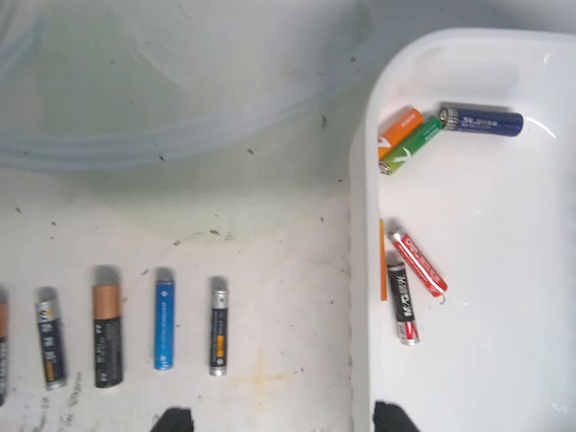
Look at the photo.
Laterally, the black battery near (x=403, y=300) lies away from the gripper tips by 6.6 centimetres to the right.
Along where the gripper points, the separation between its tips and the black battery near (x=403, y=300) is 10.4 centimetres.
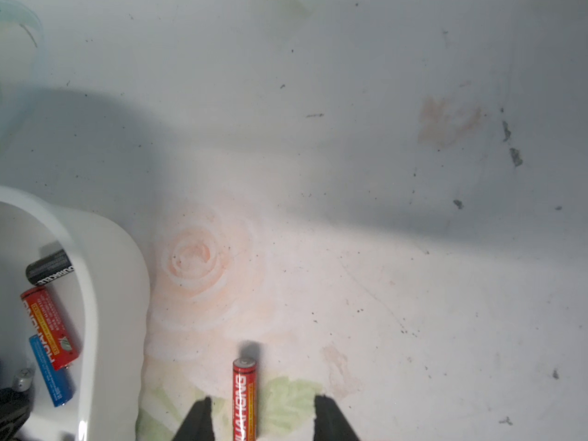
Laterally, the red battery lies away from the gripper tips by 0.5 centimetres to the left.
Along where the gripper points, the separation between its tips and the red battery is 4.9 centimetres.
